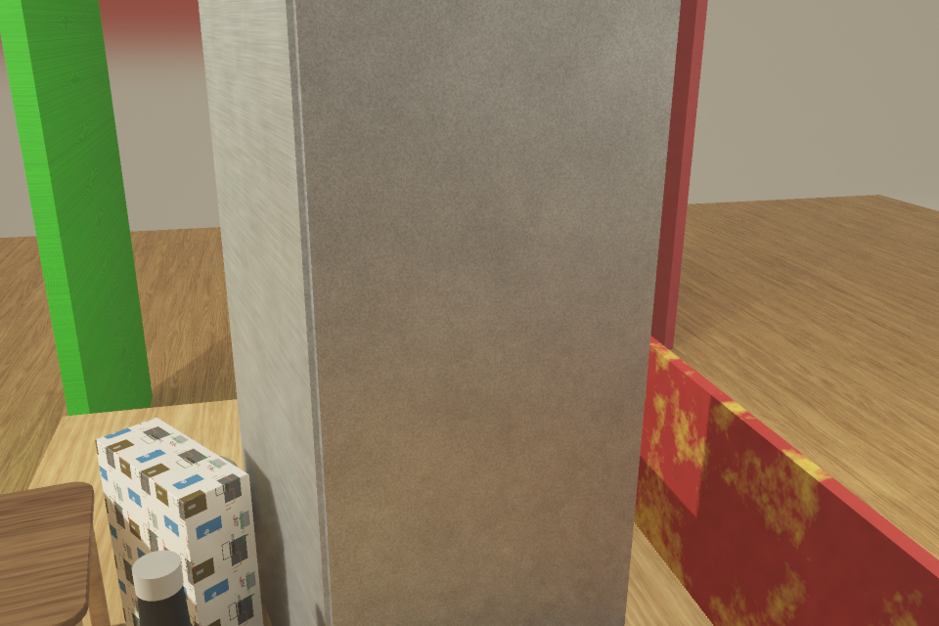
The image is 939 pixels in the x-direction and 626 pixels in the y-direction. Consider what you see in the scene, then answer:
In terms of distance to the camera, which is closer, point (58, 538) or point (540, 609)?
point (540, 609)

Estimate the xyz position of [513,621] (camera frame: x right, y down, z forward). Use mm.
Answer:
(33, 236, 617)

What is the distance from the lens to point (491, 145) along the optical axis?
48.5 centimetres

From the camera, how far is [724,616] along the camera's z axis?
1072 mm

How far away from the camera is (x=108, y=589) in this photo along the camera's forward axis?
85.3 centimetres

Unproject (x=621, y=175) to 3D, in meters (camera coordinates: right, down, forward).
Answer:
(0.100, -0.091, 0.532)

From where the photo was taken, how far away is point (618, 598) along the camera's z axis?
660mm

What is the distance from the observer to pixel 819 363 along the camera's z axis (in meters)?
3.05

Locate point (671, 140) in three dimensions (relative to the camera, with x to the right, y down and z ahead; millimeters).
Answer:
(744, -636, 2976)

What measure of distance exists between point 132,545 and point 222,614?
4.47 inches

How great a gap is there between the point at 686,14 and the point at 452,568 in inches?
104.65

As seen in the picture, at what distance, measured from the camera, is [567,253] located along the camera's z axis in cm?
53.3

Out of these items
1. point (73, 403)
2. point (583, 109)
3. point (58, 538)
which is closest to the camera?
point (583, 109)

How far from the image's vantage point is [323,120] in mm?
437

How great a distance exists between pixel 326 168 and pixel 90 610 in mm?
567

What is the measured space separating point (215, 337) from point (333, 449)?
2900 millimetres

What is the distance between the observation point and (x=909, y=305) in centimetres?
369.6

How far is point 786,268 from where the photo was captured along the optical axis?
167.24 inches

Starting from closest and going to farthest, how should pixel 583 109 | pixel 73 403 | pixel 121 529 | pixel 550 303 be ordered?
pixel 583 109, pixel 550 303, pixel 121 529, pixel 73 403

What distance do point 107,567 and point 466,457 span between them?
0.55 m

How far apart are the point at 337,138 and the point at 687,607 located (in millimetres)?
632

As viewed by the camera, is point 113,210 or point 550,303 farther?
point 113,210

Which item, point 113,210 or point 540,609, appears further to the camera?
point 113,210
